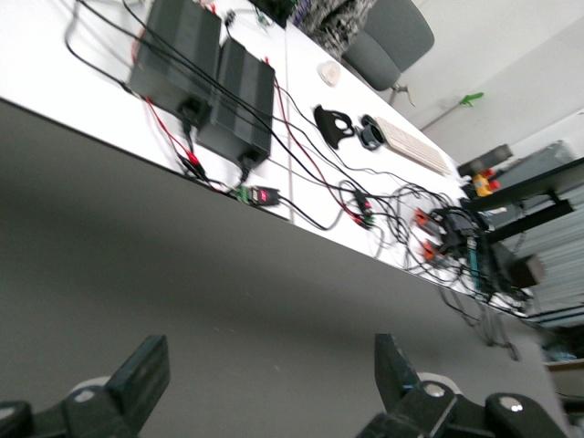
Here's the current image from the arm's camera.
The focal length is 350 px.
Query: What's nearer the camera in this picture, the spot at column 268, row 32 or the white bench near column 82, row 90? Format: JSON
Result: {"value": "white bench near column 82, row 90"}
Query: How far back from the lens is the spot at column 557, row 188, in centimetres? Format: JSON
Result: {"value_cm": 94.5}
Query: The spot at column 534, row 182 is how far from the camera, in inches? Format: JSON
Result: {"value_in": 31.7}
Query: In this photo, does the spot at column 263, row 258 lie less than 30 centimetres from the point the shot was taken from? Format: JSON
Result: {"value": false}
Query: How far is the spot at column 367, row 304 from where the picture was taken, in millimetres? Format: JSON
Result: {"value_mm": 691}
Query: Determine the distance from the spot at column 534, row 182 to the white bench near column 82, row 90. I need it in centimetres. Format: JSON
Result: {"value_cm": 90.3}
